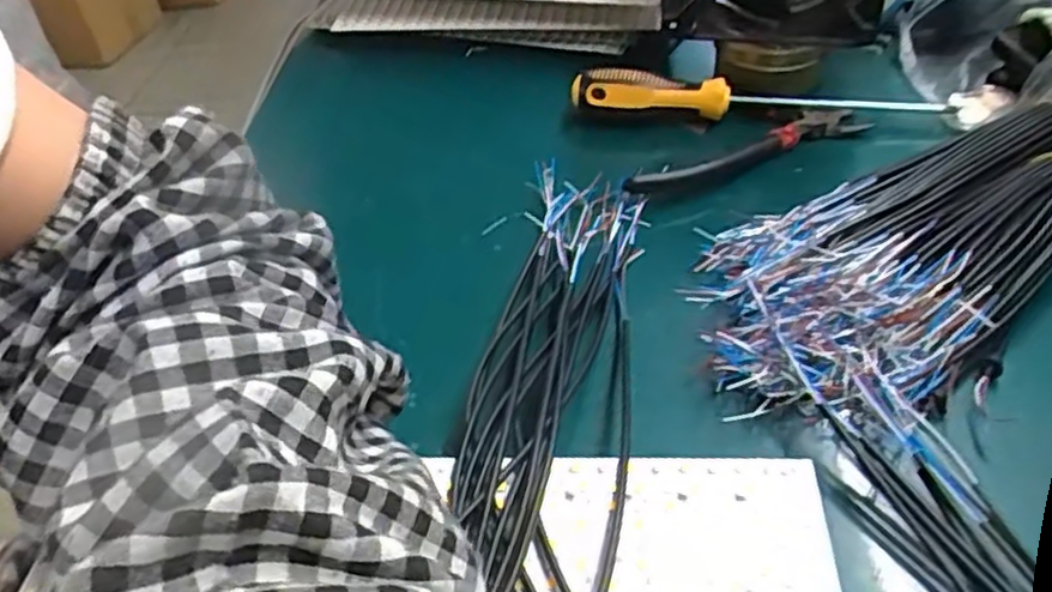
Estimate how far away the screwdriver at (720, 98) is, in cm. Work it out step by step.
Opposite edges: (570, 89), (953, 110)
Real size across the line of sight ≈ 21.0 cm
Size in pixels = √((953 - 570)² + (110 - 89)²) = 384 px
Focal length ≈ 840 px
Depth = focal length · real size / size in pixels = 840 · 21.0 / 384 = 45.9 cm
